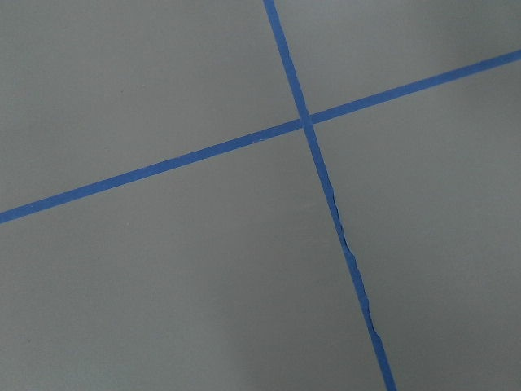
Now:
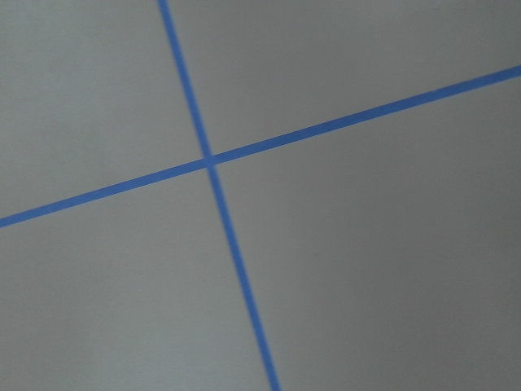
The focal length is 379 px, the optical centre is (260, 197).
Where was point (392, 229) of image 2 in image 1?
[111, 307]
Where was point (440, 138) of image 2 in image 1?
[153, 214]
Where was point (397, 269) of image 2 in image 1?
[118, 346]
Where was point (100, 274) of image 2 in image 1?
out of view
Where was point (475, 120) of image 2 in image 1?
[184, 196]
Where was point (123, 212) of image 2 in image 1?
out of view
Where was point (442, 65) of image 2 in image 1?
[151, 143]
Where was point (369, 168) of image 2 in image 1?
[84, 246]
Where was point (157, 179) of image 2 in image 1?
out of view
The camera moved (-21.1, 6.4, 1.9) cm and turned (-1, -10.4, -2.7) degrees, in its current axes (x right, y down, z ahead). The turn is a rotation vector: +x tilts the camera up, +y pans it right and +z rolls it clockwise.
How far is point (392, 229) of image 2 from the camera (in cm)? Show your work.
Same point in image 1: (111, 307)
Lens distortion: small
Without the rotation = (111, 307) rotated by (1, 10.4, 2.7) degrees = (182, 289)
Disparity in x = 182 − 392 = -210 px
Pixels from centre = 182 − 260 = -78 px
Depth = (focal length × move right − pixels from centre × move ahead) ÷ disparity = (379 × (-21.1) − (-78) × 1.9) ÷ (-210) = (-7996.9 − (-148.2)) ÷ (-210) = -7848.7 ÷ (-210) = 37.4 cm
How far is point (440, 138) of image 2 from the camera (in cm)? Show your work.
Same point in image 1: (153, 214)
Lens distortion: small
Without the rotation = (153, 214) rotated by (1, 10.4, 2.7) degrees = (224, 204)
Disparity in x = 224 − 440 = -216 px
Pixels from centre = 224 − 260 = -36 px
Depth = (focal length × move right − pixels from centre × move ahead) ÷ disparity = (379 × (-21.1) − (-36) × 1.9) ÷ (-216) = (-7996.9 − (-68.4)) ÷ (-216) = -7928.5 ÷ (-216) = 36.7 cm
